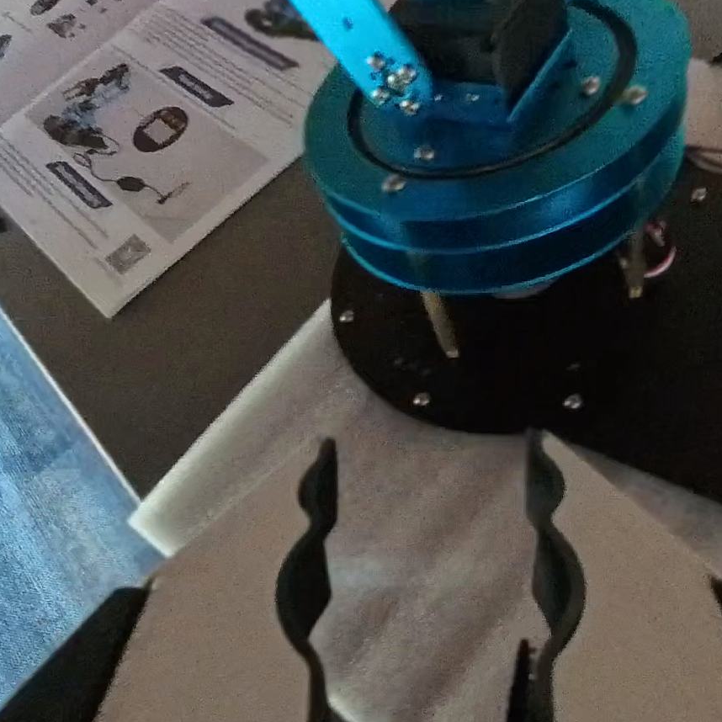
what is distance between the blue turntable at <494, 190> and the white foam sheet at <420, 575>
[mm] They're about 123mm apart.
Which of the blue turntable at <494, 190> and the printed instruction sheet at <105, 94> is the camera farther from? It's the printed instruction sheet.
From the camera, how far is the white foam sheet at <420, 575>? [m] 0.22m, roughly.
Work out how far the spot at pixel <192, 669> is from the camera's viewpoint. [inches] Depth: 3in.
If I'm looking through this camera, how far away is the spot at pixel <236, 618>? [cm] 8cm from the camera.
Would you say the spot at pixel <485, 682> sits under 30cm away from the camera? yes
